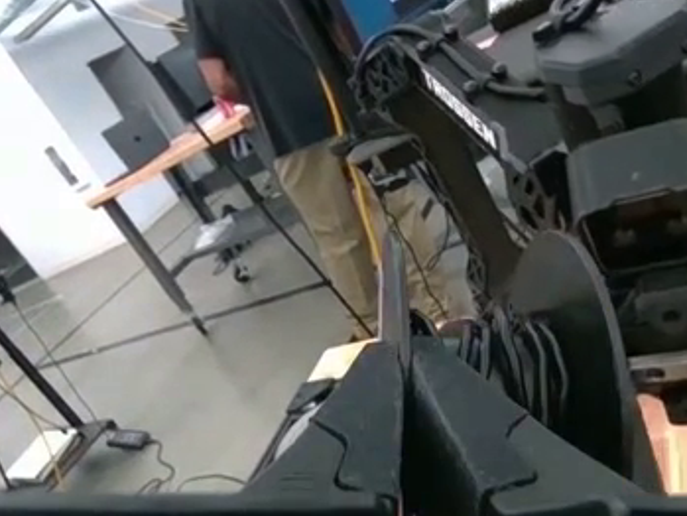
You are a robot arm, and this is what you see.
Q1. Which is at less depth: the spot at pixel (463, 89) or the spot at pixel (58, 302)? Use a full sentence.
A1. Out of the spot at pixel (463, 89) and the spot at pixel (58, 302), closest to the camera is the spot at pixel (463, 89).

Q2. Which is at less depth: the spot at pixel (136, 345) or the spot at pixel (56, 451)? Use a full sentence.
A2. Out of the spot at pixel (136, 345) and the spot at pixel (56, 451), closest to the camera is the spot at pixel (56, 451).

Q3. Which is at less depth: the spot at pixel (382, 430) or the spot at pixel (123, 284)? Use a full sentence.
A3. Out of the spot at pixel (382, 430) and the spot at pixel (123, 284), closest to the camera is the spot at pixel (382, 430).

